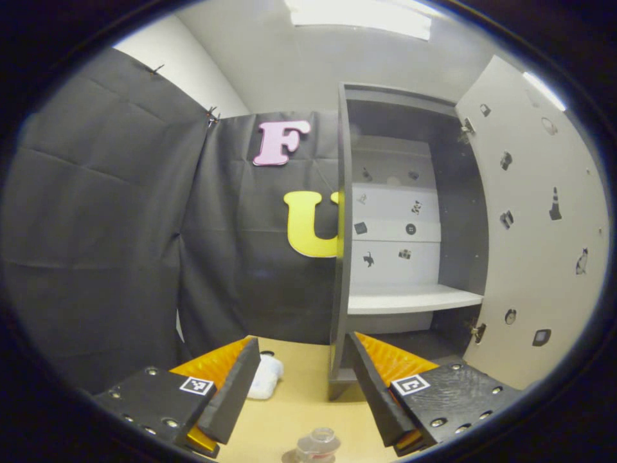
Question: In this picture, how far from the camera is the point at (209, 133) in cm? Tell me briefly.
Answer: Close to 107.0cm.

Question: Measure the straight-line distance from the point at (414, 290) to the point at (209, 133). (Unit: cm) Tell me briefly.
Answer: ~142.4cm

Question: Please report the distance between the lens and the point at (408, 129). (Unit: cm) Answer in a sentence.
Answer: It's about 62.9cm away.

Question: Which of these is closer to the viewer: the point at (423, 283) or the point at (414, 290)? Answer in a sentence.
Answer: The point at (414, 290) is the nearer one.

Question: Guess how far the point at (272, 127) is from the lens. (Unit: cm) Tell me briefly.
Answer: Somewhere near 106.5cm.

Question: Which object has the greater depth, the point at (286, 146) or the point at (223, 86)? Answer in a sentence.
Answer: The point at (223, 86), it's more distant.

